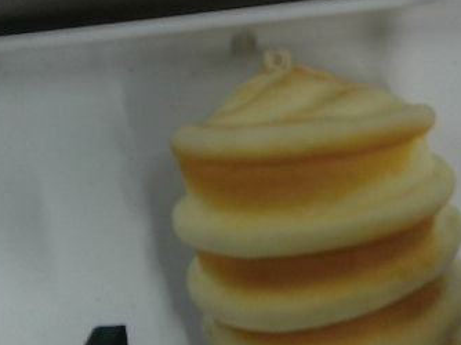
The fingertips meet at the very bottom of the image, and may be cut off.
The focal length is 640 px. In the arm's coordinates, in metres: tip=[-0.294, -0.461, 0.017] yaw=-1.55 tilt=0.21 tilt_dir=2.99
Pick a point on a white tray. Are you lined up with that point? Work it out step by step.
White tray: pixel (3, 188)
Going straight down, the gripper lands at: (320, 340)
Offset right in the picture ≈ -0.083 m
Offset up in the picture ≈ 0.033 m
Picture right, in the arm's axes = (cos(yaw), sin(yaw)) = (cos(-1.55), sin(-1.55)) = (0.021, -1.000)
Picture up, in the arm's axes = (-sin(yaw), cos(yaw)) = (1.000, 0.021)
Move = offset right * picture right + offset up * picture up = -0.083 * (0.021, -1.000) + 0.033 * (1.000, 0.021) = (0.031, 0.084) m
Target = tip + move = (-0.294, -0.461) + (0.031, 0.084) = (-0.263, -0.377) m
Distance to move = sqrt(0.031^2 + 0.084^2) = 0.090 m
Lined up (within 0.02 m)? 0.090 >= 0.02, so no
